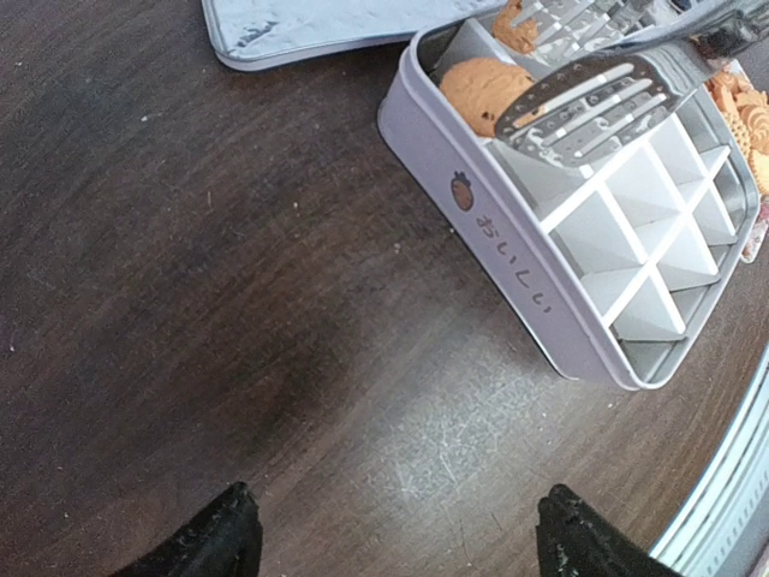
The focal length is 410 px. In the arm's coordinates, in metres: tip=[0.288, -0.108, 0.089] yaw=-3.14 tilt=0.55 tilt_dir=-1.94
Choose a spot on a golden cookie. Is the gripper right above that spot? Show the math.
Golden cookie: at (482, 87)
Where the gripper would land: (358, 435)
Gap right in the image ~ 0.036 m
Gap up in the image ~ 0.136 m
Image right, in the arm's axes = (cos(yaw), sin(yaw)) = (cos(-3.14), sin(-3.14)) = (-1.000, -0.002)
Image up, in the arm's axes = (-sin(yaw), cos(yaw)) = (0.002, -1.000)
Move = gap right * image right + gap up * image up = 0.036 * (-1.000, -0.002) + 0.136 * (0.002, -1.000) = (-0.036, -0.136) m
Target = tip + move = (0.288, -0.108) + (-0.036, -0.136) = (0.252, -0.244) m
Length of the move = sqrt((-0.036)**2 + (-0.136)**2) = 0.141 m
Lined up (within 0.02 m)? 0.141 >= 0.02, so no
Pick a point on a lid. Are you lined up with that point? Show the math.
Lid: at (257, 35)
Where the gripper would land: (358, 435)
Gap right in the image ~ -0.059 m
Gap up in the image ~ 0.193 m
Image right, in the arm's axes = (cos(yaw), sin(yaw)) = (cos(-3.14), sin(-3.14)) = (-1.000, -0.002)
Image up, in the arm's axes = (-sin(yaw), cos(yaw)) = (0.002, -1.000)
Move = gap right * image right + gap up * image up = -0.059 * (-1.000, -0.002) + 0.193 * (0.002, -1.000) = (0.059, -0.193) m
Target = tip + move = (0.288, -0.108) + (0.059, -0.193) = (0.347, -0.301) m
Length of the move = sqrt(0.059**2 + (-0.193)**2) = 0.202 m
Lined up (within 0.02 m)? 0.202 >= 0.02, so no
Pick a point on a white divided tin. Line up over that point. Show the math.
White divided tin: at (613, 257)
Where the gripper would land: (358, 435)
Gap right in the image ~ 0.114 m
Gap up in the image ~ 0.080 m
Image right, in the arm's axes = (cos(yaw), sin(yaw)) = (cos(-3.14), sin(-3.14)) = (-1.000, -0.002)
Image up, in the arm's axes = (-sin(yaw), cos(yaw)) = (0.002, -1.000)
Move = gap right * image right + gap up * image up = 0.114 * (-1.000, -0.002) + 0.080 * (0.002, -1.000) = (-0.114, -0.080) m
Target = tip + move = (0.288, -0.108) + (-0.114, -0.080) = (0.174, -0.188) m
Length of the move = sqrt((-0.114)**2 + (-0.080)**2) = 0.139 m
Lined up already (within 0.02 m)? 0.139 >= 0.02, so no
